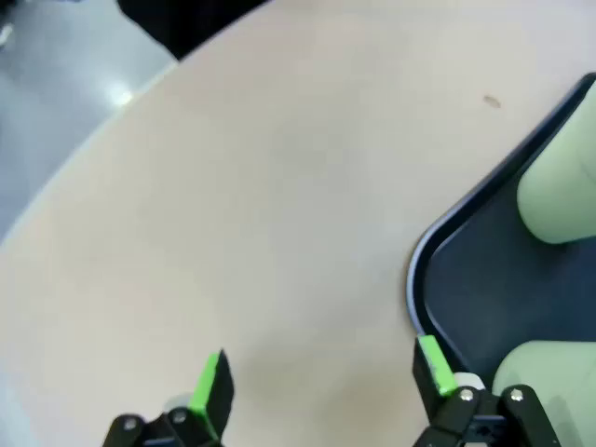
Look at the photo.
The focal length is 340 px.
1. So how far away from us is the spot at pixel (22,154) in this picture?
61 in, roughly.
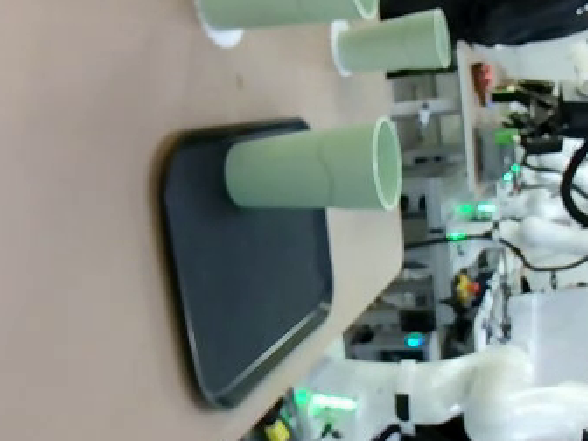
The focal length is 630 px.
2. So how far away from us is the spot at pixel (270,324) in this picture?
28 in, roughly.
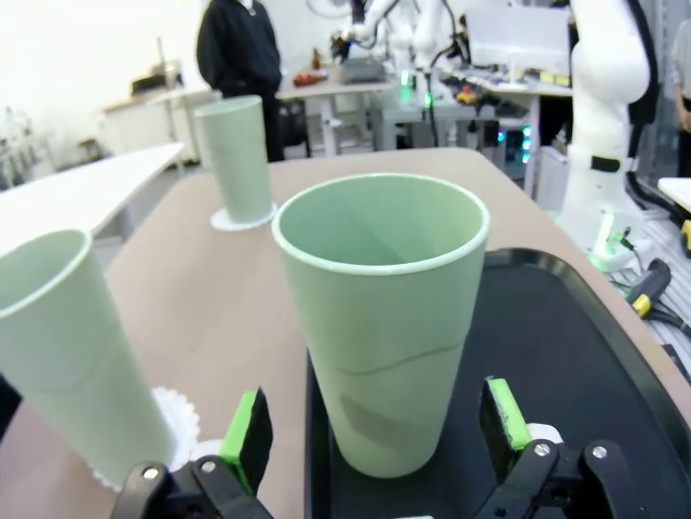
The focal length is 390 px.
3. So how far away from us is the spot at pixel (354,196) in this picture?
8 in, roughly.
